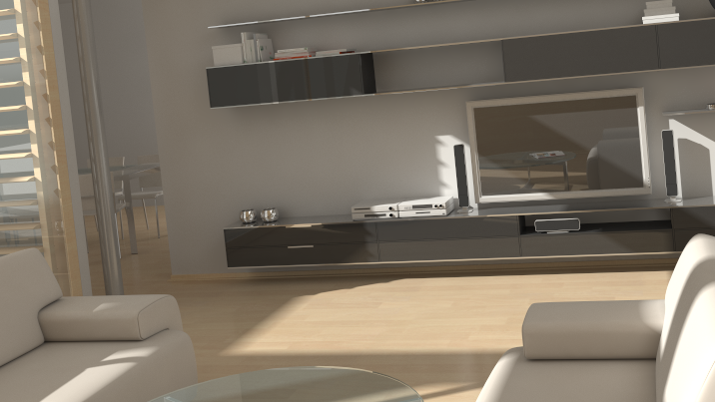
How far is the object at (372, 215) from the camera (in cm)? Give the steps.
Opposite edges: (351, 214), (398, 217)
Actual size: about 33.8 cm
Size in pixels = sqrt((398 - 351)^2 + (217 - 214)^2) = 47 px
Focal length: about 890 px
Depth = focal length * actual size / size in pixels = 890 * 33.8 / 47 = 640.0 cm
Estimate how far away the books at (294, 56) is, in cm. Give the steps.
Opposite edges: (274, 56), (314, 53)
Actual size: about 29.1 cm
Size in pixels = sqrt((314 - 274)^2 + (56 - 53)^2) = 40 px
Depth = focal length * actual size / size in pixels = 890 * 29.1 / 40 = 647.5 cm
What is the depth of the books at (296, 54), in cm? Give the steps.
Opposite edges: (274, 55), (314, 52)
Actual size: about 29.1 cm
Size in pixels = sqrt((314 - 274)^2 + (55 - 52)^2) = 40 px
Depth = focal length * actual size / size in pixels = 890 * 29.1 / 40 = 647.5 cm
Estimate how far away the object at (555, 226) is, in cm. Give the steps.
Opposite edges: (534, 226), (580, 224)
Actual size: about 31.8 cm
Size in pixels = sqrt((580 - 534)^2 + (226 - 224)^2) = 46 px
Depth = focal length * actual size / size in pixels = 890 * 31.8 / 46 = 615.3 cm
